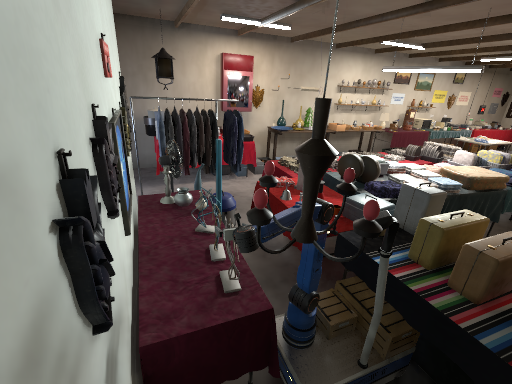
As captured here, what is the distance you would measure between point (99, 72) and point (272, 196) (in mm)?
1995

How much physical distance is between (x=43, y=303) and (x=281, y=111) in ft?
20.81

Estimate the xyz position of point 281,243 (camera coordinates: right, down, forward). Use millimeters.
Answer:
(308, 622, 3174)

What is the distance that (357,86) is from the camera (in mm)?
6732

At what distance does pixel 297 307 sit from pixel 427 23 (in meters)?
4.66

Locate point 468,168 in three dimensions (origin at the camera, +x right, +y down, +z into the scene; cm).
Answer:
(275.1, -30.4, 340.0)

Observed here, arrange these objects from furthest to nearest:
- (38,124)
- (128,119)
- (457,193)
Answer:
1. (457,193)
2. (128,119)
3. (38,124)

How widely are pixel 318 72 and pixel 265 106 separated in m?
1.55

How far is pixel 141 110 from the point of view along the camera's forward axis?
5.13 metres

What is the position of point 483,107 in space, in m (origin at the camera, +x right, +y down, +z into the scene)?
(7.843, -2.913, 9.054)

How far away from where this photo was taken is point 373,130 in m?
6.63

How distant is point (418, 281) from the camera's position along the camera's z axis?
1.54m

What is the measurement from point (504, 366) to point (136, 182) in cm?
495.2

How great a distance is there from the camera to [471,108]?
29.222 feet

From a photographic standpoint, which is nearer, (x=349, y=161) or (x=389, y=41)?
(x=349, y=161)

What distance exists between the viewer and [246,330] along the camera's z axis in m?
1.30

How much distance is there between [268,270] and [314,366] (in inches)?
47.82

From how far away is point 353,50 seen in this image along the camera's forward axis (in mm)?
6406

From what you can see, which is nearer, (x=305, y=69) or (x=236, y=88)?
(x=236, y=88)

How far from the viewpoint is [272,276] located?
2.62 metres

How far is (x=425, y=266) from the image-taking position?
1646 millimetres

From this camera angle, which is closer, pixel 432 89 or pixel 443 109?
pixel 432 89

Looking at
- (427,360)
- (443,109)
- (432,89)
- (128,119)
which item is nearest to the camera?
(427,360)
